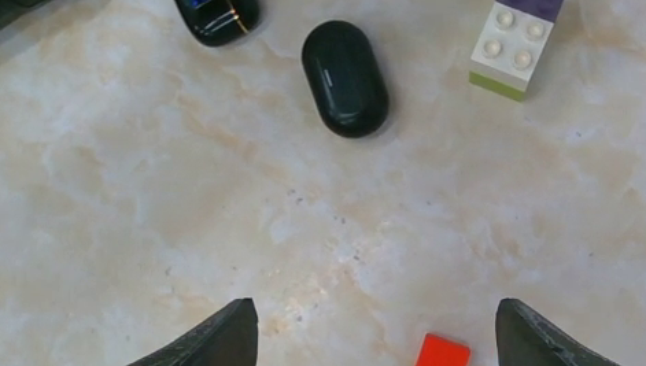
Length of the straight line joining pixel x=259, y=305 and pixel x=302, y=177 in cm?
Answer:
7.7
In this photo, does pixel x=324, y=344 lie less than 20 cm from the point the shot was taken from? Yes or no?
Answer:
No
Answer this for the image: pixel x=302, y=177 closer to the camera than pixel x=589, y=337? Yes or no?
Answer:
No
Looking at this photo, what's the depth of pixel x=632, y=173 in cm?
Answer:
30.8
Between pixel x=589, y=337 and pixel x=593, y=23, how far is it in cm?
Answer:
17.5
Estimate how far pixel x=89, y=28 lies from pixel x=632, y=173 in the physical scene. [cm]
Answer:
33.3
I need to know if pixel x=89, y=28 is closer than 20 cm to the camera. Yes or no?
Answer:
No
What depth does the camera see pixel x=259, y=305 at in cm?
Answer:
34.3
